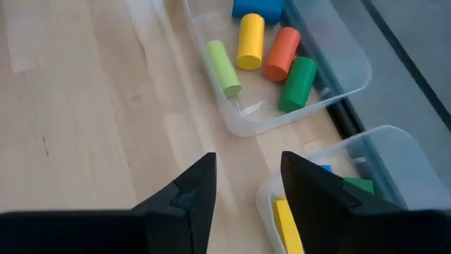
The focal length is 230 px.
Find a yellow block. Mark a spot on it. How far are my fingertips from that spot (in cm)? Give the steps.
Where the fingertips would meet: pixel (248, 166), depth ~ 10.9 cm
Yellow block: pixel (249, 56), depth ~ 26.3 cm
Ahead = object depth - fingertip depth = 26.3 - 10.9 = 15.4 cm
Right of the fingertips ~ 1.6 cm
Down from the fingertips ~ -10.1 cm
Distance = sqrt(ahead**2 + right**2 + down**2) = sqrt(15.4**2 + 1.6**2 + (-10.1)**2) = 18.5 cm
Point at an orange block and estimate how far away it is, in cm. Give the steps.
Location: (282, 53)
Edges: (272, 81), (292, 28)
Size in the image = sqrt((292 - 272)**2 + (81 - 28)**2) = 57 px
Physical size ~ 6.9 cm
Depth = focal length * physical size / size in the image = 230 * 6.9 / 57 = 27.8 cm
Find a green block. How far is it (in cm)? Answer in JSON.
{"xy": [367, 183], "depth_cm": 24.4}
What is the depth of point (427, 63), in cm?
148.0
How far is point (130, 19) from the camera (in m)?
0.297
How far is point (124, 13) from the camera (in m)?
0.299
